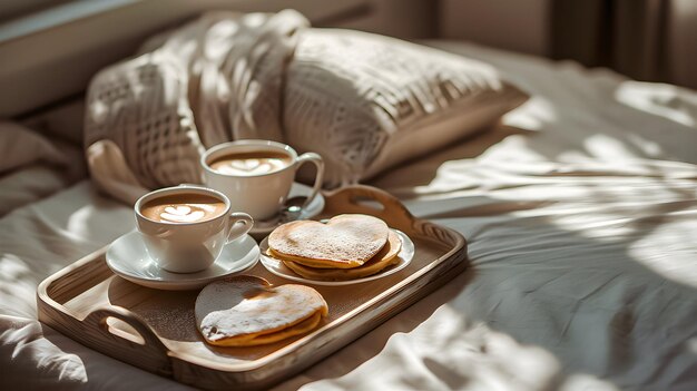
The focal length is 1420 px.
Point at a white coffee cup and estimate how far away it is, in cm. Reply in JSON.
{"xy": [258, 184], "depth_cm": 153.6}
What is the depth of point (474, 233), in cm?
156.5
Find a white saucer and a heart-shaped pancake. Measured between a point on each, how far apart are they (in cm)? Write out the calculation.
White saucer: pixel (160, 279), depth ≈ 140.4 cm
Heart-shaped pancake: pixel (256, 311), depth ≈ 134.1 cm
Gap in the image plane ≈ 10.3 cm
Depth gap = 140.4 - 134.1 = 6.3 cm
Distance = sqrt(gap in the image plane^2 + depth gap^2) = sqrt(10.3^2 + 6.3^2) = 12.1 cm
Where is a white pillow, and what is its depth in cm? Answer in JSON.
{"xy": [383, 100], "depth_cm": 175.0}
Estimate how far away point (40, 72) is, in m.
1.895
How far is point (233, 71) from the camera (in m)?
1.832
